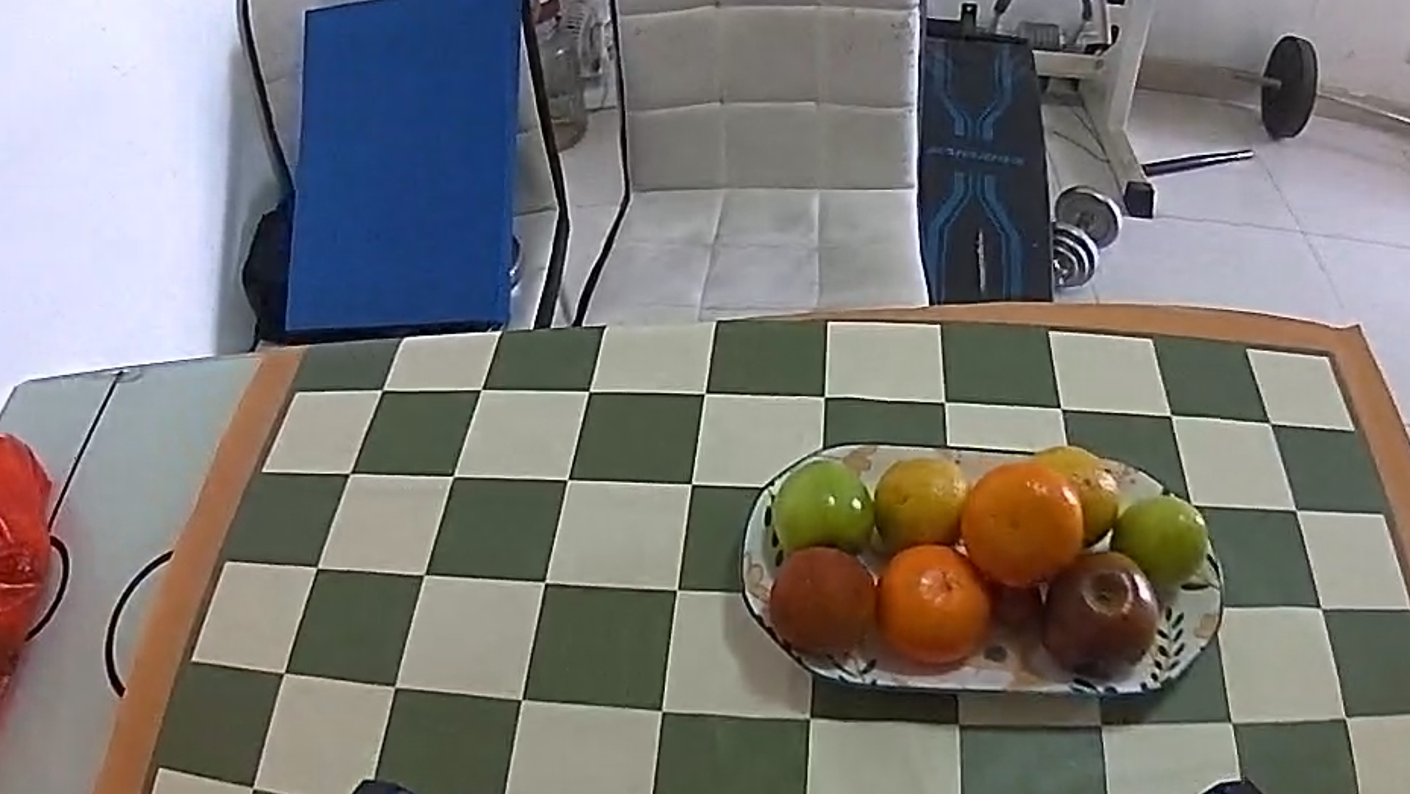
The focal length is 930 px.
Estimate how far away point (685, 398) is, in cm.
60.7
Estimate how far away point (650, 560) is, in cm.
53.8
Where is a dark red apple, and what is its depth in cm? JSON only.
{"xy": [1104, 614], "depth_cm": 45.0}
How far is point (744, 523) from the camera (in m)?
0.55
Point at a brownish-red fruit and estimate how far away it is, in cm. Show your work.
Pixel: (823, 598)
Opposite edges: (821, 547), (821, 658)
Size in the image = 658 - 547 = 111 px
Real size ~ 5.6 cm
Depth = focal length * real size / size in the image = 930 * 5.6 / 111 = 46.9 cm
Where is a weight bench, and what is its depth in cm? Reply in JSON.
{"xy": [987, 170], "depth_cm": 168.4}
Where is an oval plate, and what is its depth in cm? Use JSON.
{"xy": [1178, 649], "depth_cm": 48.0}
